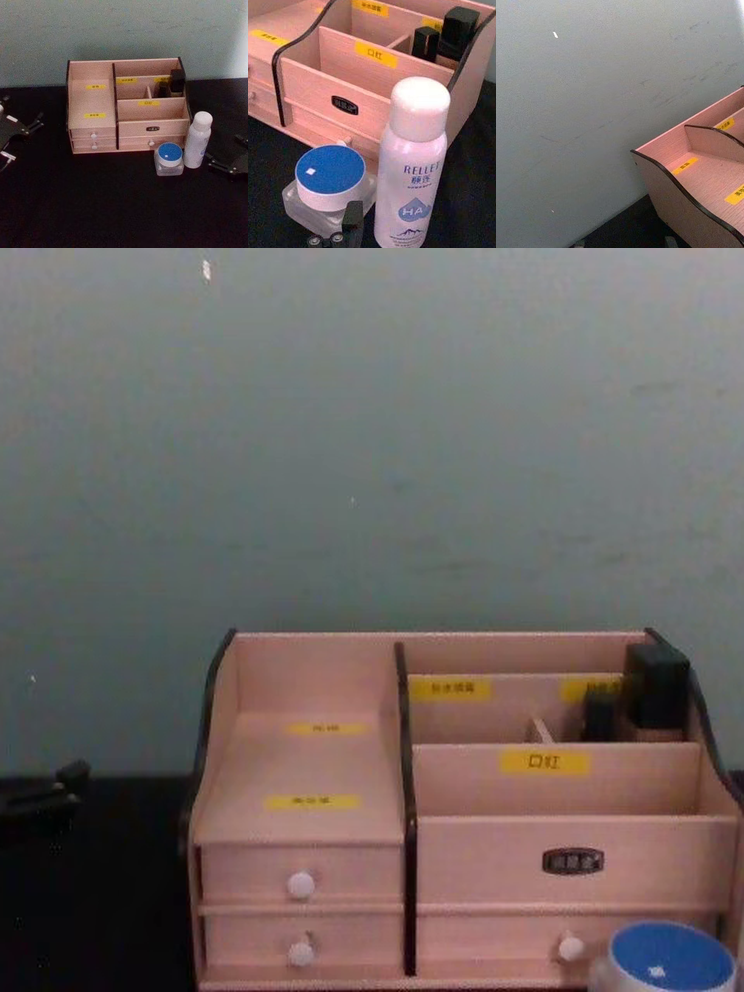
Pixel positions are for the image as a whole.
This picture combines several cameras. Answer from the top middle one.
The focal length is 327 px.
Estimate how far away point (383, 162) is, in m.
0.212
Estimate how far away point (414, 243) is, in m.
0.255
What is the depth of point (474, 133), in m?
0.391
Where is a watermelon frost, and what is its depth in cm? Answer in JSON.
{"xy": [331, 183], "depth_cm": 24.2}
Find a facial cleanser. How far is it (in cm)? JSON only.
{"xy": [412, 167], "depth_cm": 19.9}
